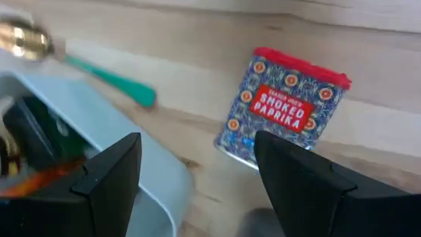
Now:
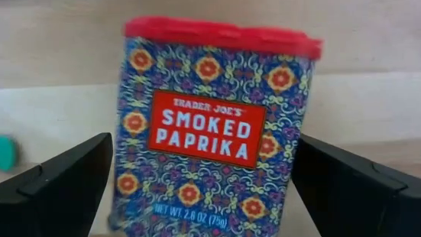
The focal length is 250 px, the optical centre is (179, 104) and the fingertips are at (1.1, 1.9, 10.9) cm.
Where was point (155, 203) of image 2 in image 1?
[244, 138]
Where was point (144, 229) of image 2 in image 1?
[234, 149]
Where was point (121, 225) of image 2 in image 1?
[224, 143]
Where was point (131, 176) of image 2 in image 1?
[236, 121]
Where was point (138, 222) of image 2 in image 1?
[233, 144]
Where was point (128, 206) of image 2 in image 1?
[230, 135]
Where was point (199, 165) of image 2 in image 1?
[272, 124]
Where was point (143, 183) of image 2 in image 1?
[241, 126]
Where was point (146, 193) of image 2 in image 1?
[241, 131]
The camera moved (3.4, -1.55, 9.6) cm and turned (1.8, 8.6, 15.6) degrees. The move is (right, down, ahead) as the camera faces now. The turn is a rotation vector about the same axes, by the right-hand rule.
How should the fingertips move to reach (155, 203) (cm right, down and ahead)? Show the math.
Same point in image 1: (244, 138)
Lens distortion: small
Without the rotation = (244, 138) rotated by (-1.8, -8.6, -15.6) degrees = (213, 132)
Parallax in y = 132 - 203 = -71 px
Pixels from centre = 132 - 104 = 28 px
Depth = (focal length * move down - pixels from centre * move ahead) / parallax = (250 * (-1.55) - 28 * 9.6) / (-71) = (-387.5 - 268.8) / (-71) = -656.3 / (-71) = 9.2 cm
Right of the camera = (x - centre x) * depth / focal length = (155 - 179) * 9.2 / 250 = -0.9 cm
Down from the camera = (y - centre y) * depth / focal length = (203 - 104) * 9.2 / 250 = 3.6 cm
Offset = (right, down, depth) - fingertips = (-0.9, 3.6, 9.2) - (1.1, 1.9, 10.9) = (-2.0, 1.7, -1.7) cm
Would the fingertips close on that exact spot? maybe
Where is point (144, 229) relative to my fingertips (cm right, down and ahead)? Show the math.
Same point in image 1: (234, 149)
Lens distortion: small
Without the rotation = (234, 149) rotated by (-1.8, -8.6, -15.6) degrees = (207, 145)
Parallax in y = 145 - 229 = -84 px
Pixels from centre = 145 - 104 = 41 px
Depth = (focal length * move down - pixels from centre * move ahead) / parallax = (250 * (-1.55) - 41 * 9.6) / (-84) = (-387.5 - 393.6) / (-84) = -781.1 / (-84) = 9.3 cm
Right of the camera = (x - centre x) * depth / focal length = (144 - 179) * 9.3 / 250 = -1.3 cm
Down from the camera = (y - centre y) * depth / focal length = (229 - 104) * 9.3 / 250 = 4.7 cm
Offset = (right, down, depth) - fingertips = (-1.3, 4.7, 9.3) - (1.1, 1.9, 10.9) = (-2.4, 2.8, -1.6) cm
Would the fingertips close on that exact spot? no
